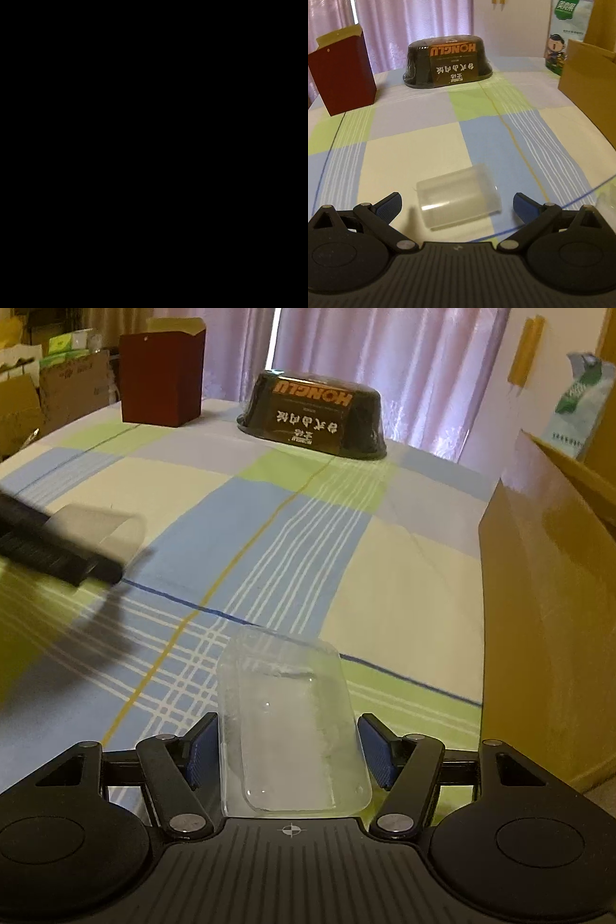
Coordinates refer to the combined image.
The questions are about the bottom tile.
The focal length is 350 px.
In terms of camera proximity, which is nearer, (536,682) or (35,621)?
(536,682)

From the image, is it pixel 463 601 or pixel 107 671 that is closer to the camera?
pixel 107 671

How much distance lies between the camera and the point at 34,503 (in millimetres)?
261

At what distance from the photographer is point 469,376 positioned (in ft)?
3.11

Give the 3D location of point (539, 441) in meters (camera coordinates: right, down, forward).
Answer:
(0.228, -0.173, 0.264)

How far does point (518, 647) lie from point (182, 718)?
18.3 centimetres

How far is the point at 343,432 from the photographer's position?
1.299 feet

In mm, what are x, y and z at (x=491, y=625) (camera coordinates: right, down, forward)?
(133, 5, 233)

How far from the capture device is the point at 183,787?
66 mm

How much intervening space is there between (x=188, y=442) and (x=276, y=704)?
369 millimetres

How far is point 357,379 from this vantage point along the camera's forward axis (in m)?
1.12

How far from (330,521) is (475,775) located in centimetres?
25.0

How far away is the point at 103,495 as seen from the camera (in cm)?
28.0

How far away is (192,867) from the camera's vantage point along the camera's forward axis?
0.04 metres

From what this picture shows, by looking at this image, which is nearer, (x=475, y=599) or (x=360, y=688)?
(x=360, y=688)

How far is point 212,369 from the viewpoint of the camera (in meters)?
1.18

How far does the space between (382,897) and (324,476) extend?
1.237 ft
